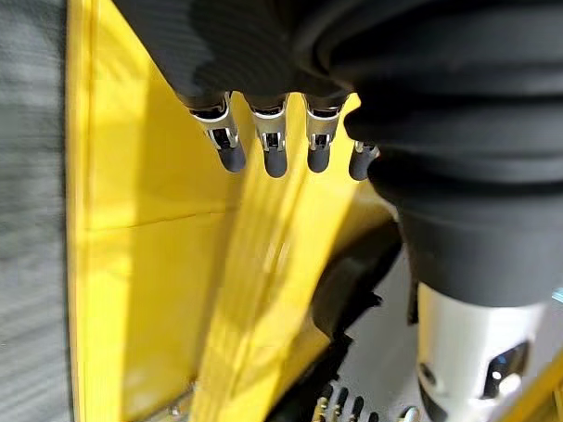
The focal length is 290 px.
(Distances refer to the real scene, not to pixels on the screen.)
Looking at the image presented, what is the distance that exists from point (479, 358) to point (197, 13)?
0.106m

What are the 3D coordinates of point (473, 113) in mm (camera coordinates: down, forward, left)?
(-15, 46, -30)

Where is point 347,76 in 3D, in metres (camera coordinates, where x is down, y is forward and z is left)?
(-0.027, 0.061, -0.013)

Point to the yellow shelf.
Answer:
(147, 270)

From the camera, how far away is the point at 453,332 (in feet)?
0.230

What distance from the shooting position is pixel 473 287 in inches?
2.42

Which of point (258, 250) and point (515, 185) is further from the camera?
point (258, 250)

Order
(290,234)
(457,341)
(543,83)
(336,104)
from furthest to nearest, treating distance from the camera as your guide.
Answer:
(290,234) → (336,104) → (457,341) → (543,83)

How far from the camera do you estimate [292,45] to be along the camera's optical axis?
6.4 cm

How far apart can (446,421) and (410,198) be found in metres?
0.075

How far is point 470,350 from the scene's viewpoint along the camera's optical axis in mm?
69

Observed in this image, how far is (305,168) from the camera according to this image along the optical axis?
0.717 feet

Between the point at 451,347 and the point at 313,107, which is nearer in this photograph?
the point at 451,347

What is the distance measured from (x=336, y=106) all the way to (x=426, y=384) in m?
0.114

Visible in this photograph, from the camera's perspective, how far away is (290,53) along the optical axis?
7.0 centimetres

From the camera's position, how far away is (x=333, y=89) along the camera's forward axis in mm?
91

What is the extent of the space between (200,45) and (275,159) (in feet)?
0.330

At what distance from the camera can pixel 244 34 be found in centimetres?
7.1
